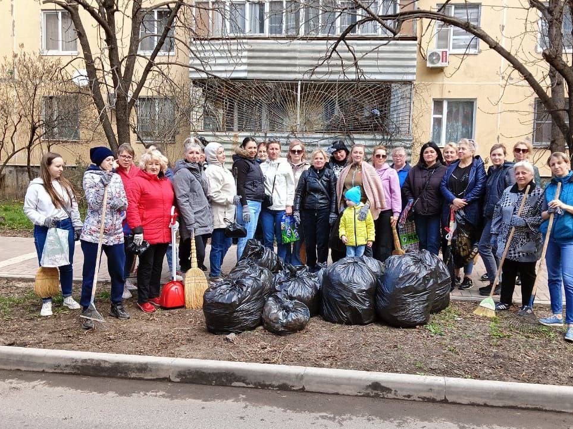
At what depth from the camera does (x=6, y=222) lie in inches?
514

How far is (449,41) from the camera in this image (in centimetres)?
1527

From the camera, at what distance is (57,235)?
5.71 meters

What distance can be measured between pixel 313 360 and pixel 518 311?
2.50m

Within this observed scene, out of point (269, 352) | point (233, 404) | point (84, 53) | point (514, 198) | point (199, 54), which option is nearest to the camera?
point (233, 404)

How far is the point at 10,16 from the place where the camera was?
58.5 feet

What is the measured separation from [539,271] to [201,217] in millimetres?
3918

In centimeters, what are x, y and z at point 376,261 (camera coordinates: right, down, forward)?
(96, 50, 571)

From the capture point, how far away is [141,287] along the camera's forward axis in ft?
19.7

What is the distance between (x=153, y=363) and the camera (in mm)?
4384

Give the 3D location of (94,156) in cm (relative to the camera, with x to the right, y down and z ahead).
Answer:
(-198, -60, 576)

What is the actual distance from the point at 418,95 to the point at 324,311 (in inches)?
449

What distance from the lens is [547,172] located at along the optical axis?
1497cm

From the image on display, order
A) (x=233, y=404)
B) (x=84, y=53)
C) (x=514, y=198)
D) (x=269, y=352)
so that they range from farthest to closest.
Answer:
(x=84, y=53) > (x=514, y=198) > (x=269, y=352) > (x=233, y=404)

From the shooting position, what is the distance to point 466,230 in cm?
661

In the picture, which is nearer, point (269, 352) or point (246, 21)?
point (269, 352)

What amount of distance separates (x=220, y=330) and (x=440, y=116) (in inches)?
486

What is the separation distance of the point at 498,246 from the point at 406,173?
6.46 feet

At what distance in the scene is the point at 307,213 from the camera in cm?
724

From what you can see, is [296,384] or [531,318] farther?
[531,318]

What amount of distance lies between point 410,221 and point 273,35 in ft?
30.6

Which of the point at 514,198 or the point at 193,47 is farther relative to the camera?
the point at 193,47

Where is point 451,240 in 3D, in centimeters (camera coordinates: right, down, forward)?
(208, 32, 670)
